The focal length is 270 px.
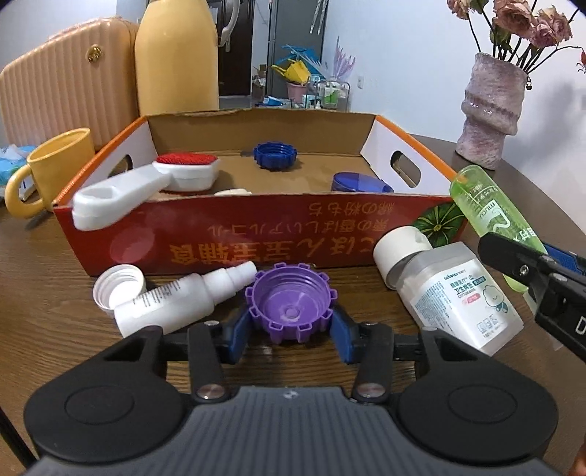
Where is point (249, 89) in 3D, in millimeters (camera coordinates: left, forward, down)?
(676, 3834, -2459)

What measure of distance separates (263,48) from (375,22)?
9.509ft

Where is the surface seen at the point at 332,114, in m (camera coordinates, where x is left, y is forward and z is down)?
(-0.055, 0.340, -0.176)

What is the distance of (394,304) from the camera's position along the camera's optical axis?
187 mm

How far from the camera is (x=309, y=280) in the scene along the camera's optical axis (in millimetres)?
168

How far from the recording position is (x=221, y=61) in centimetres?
346.8

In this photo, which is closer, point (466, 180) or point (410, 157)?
point (466, 180)

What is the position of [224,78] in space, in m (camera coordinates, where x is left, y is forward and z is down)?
(1.068, 3.657, -2.622)

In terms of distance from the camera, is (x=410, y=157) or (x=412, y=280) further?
(x=410, y=157)

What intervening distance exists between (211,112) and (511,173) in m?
0.649

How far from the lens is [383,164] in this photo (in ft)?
1.076

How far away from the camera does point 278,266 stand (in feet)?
0.563

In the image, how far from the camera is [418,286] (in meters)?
0.158

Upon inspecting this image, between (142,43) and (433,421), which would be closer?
(433,421)

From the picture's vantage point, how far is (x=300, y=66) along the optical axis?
211.4 cm

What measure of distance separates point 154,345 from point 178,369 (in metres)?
0.074

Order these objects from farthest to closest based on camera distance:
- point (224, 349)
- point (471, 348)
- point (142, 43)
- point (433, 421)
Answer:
point (142, 43) → point (224, 349) → point (471, 348) → point (433, 421)

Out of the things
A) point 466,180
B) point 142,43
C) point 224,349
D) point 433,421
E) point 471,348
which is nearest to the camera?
point 433,421

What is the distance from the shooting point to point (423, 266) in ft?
0.523

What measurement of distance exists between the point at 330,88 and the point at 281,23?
129.6 cm

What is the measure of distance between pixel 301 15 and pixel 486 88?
260.0 cm

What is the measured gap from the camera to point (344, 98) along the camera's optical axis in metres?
1.724

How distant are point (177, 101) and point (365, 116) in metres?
0.277
